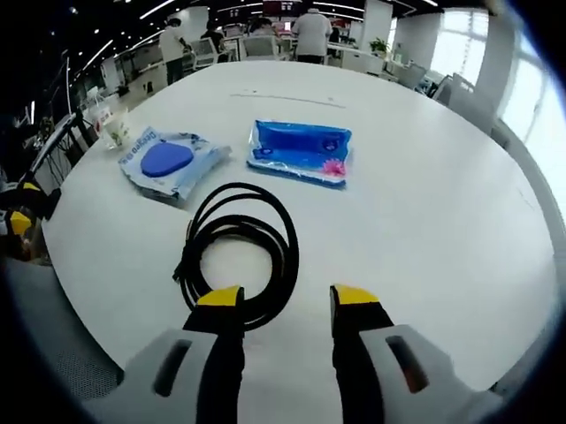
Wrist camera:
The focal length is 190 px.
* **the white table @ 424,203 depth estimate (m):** 0.213
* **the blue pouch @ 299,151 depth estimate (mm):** 247
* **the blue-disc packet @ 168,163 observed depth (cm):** 23.0
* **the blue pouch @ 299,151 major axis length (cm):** 13.3
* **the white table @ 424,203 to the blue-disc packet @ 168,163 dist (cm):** 37.4
